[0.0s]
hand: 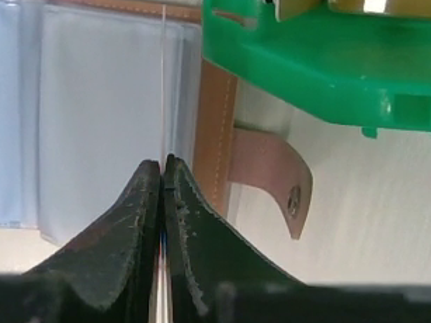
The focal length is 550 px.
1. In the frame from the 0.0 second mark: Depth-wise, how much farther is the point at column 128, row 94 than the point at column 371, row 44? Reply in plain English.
My estimate is 64 mm.
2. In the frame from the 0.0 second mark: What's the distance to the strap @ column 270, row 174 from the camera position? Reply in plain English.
Maybe 203 mm.
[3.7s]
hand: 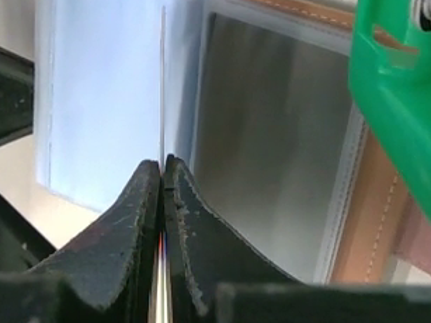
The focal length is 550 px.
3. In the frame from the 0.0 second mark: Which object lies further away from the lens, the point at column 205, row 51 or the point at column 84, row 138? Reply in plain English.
It would be the point at column 84, row 138.
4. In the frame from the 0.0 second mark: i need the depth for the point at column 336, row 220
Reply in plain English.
206 mm from the camera.
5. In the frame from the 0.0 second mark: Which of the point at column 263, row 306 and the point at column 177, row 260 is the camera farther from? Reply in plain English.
It would be the point at column 177, row 260.
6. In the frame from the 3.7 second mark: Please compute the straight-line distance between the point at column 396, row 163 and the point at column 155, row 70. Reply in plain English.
Just about 118 mm.
